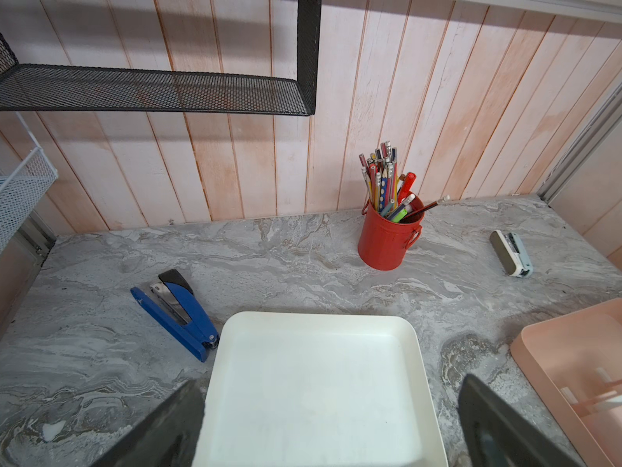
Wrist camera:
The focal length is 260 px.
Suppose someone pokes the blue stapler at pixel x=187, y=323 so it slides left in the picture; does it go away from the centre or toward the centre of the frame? Away from the centre
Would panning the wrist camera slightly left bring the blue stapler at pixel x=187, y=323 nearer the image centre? Yes
